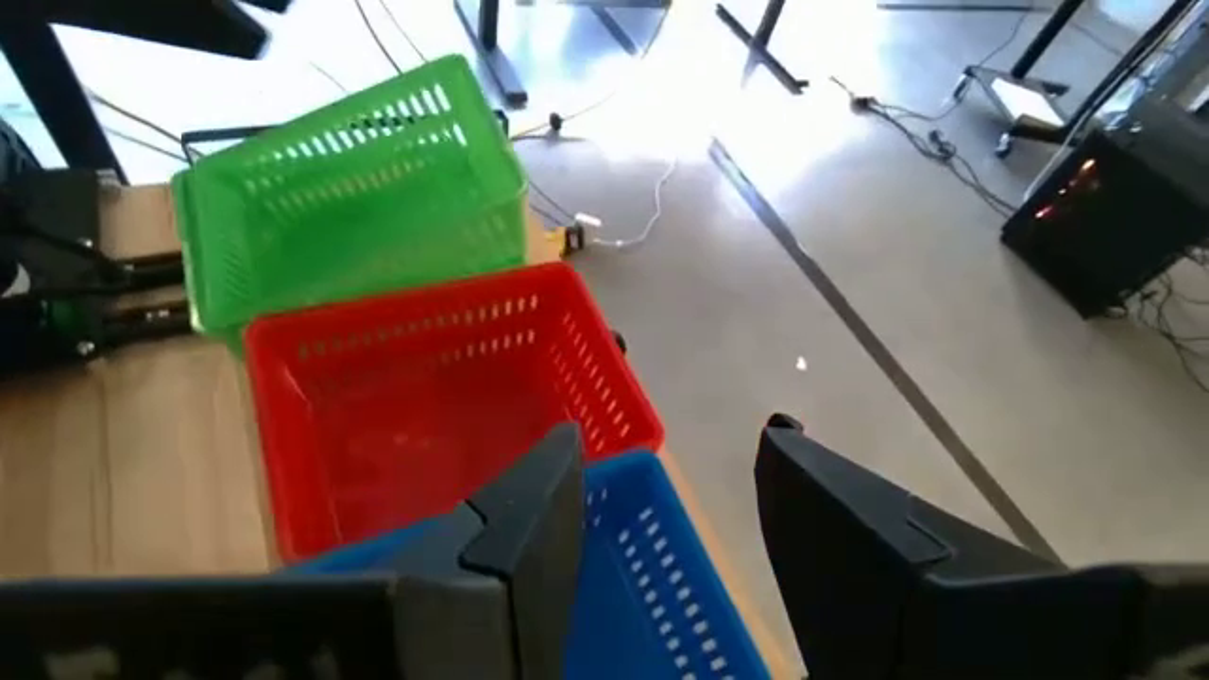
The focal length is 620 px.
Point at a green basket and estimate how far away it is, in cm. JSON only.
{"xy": [363, 204], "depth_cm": 38.2}
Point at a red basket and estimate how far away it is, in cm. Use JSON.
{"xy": [418, 380], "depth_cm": 33.7}
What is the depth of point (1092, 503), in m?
1.750
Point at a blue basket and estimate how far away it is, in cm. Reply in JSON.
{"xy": [656, 624], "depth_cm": 27.0}
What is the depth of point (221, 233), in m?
0.307
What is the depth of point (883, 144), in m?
2.825
